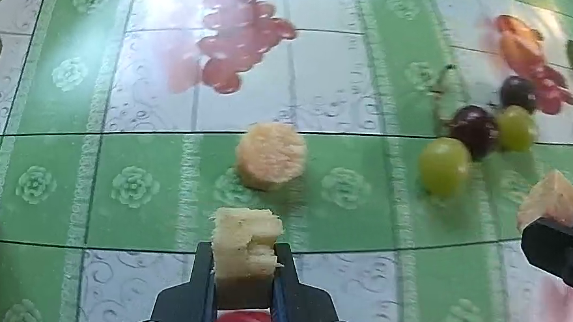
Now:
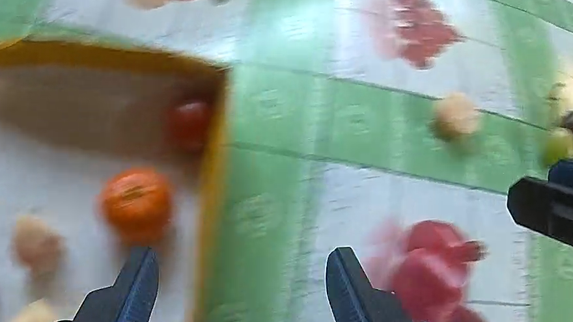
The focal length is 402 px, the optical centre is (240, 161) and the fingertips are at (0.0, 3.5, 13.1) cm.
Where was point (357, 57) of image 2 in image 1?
[140, 97]
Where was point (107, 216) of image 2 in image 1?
out of view
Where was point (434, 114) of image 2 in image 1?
[239, 157]
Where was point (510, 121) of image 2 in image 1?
[368, 139]
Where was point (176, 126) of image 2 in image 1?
out of view
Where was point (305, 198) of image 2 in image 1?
[70, 302]
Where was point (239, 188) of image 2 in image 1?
[2, 296]
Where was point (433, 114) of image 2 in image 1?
[239, 158]
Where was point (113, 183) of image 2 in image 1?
out of view
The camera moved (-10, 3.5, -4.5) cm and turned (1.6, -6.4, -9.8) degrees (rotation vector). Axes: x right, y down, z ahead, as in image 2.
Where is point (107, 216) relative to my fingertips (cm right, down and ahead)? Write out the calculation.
Match in image 1: out of view, so can't triangulate
Depth ≈ 17.5 cm
Right of the camera ≈ -6.1 cm
Down from the camera ≈ 2.5 cm
From the fingertips = (right, down, depth) - fingertips = (-6.1, 2.5, 17.5) - (0.0, 3.5, 13.1) = (-6.1, -1.0, 4.4) cm
Would the fingertips close on that exact spot? no
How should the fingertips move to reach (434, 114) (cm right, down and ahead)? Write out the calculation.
Match in image 1: (239, 157)
Lens distortion: too large to triangulate
Depth ≈ 23.2 cm
Right of the camera ≈ 12.2 cm
Down from the camera ≈ -3.0 cm
From the fingertips = (right, down, depth) - fingertips = (12.2, -3.0, 23.2) - (0.0, 3.5, 13.1) = (12.2, -6.5, 10.1) cm
Would the fingertips close on that exact spot? no
